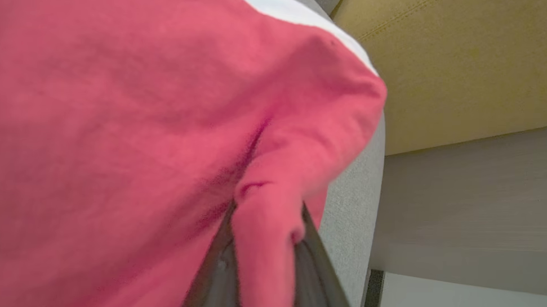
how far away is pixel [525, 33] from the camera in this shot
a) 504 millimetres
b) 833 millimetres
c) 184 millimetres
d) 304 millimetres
d
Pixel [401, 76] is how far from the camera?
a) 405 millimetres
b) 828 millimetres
a
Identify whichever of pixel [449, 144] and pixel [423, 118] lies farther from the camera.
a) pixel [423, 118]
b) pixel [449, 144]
b
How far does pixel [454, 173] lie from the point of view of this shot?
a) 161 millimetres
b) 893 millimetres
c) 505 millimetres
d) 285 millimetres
c
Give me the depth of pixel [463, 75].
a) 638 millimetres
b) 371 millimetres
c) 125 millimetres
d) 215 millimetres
b
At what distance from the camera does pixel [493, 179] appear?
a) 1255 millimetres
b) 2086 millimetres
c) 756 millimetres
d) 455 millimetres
d
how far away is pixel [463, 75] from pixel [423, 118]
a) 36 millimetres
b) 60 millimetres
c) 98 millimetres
c
